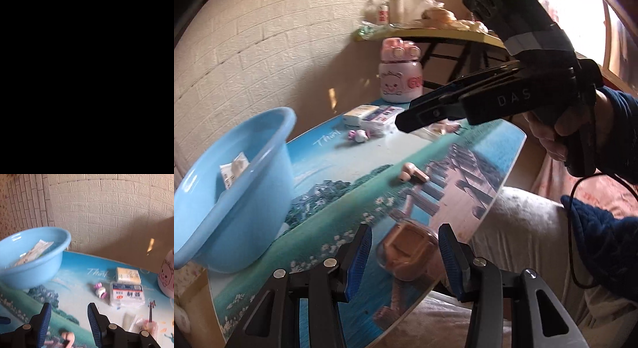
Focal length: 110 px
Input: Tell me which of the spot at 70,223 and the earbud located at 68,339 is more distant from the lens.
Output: the spot at 70,223
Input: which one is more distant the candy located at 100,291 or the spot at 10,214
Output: the spot at 10,214
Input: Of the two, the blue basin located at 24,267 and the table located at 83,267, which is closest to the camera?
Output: the blue basin
